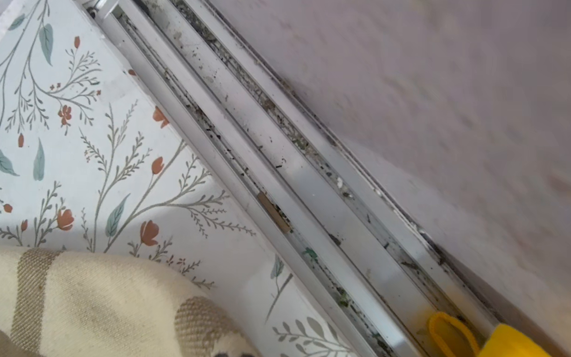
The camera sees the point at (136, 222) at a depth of 20 cm.
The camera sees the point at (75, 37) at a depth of 22 cm.
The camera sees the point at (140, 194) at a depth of 20 cm.
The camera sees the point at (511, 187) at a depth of 9 cm.
